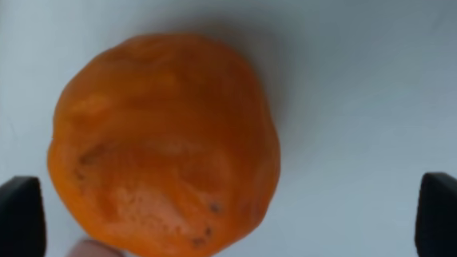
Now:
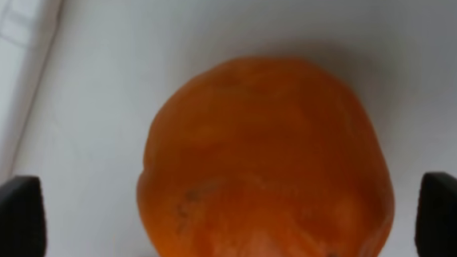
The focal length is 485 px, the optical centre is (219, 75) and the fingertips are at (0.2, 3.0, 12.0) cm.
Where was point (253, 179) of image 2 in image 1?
[139, 140]
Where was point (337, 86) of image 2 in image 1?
[224, 54]
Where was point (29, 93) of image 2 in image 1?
out of view
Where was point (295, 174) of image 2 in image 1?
[175, 133]
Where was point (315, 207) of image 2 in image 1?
[193, 161]
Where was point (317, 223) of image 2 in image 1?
[198, 177]
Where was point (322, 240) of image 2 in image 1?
[204, 192]
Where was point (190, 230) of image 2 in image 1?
[91, 191]
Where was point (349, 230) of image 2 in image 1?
[228, 181]
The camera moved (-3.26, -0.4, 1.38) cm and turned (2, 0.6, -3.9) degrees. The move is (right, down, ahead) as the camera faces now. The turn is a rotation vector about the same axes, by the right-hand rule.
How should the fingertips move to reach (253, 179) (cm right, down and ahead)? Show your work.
In image 1: (139, 140)
Lens distortion: small
Without the rotation = (139, 140) rotated by (-2, -0.6, 3.9) degrees = (129, 152)
Shift in x = 129 - 253 = -124 px
Pixels from centre = 129 - 219 = -90 px
Depth = (focal length * move right - pixels from centre * move ahead) / shift = (485 * (-3.26) - (-90) * 1.38) / (-124) = (-1581.1 - (-124.2)) / (-124) = -1456.9 / (-124) = 11.7 cm
Right of the camera = (x - centre x) * depth / focal length = (253 - 219) * 11.7 / 485 = 0.8 cm
Down from the camera = (y - centre y) * depth / focal length = (179 - 75) * 11.7 / 485 = 2.5 cm
Offset = (right, down, depth) - fingertips = (0.8, 2.5, 11.7) - (0.2, 3.0, 12.0) = (0.6, -0.5, -0.3) cm
Would closing now pinch that exact spot? yes
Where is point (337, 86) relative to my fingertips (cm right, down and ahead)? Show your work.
In image 1: (224, 54)
Lens distortion: small
Without the rotation = (224, 54) rotated by (-2, -0.6, 3.9) degrees = (220, 71)
Shift in x = 220 - 337 = -117 px
Pixels from centre = 220 - 219 = 1 px
Depth = (focal length * move right - pixels from centre * move ahead) / shift = (485 * (-3.26) - 1 * 1.38) / (-117) = (-1581.1 - 1.38) / (-117) = -1582.48 / (-117) = 13.5 cm
Right of the camera = (x - centre x) * depth / focal length = (337 - 219) * 13.5 / 485 = 3.3 cm
Down from the camera = (y - centre y) * depth / focal length = (86 - 75) * 13.5 / 485 = 0.3 cm
Offset = (right, down, depth) - fingertips = (3.3, 0.3, 13.5) - (0.2, 3.0, 12.0) = (3.1, -2.7, 1.5) cm
Would closing now pinch that exact spot? no
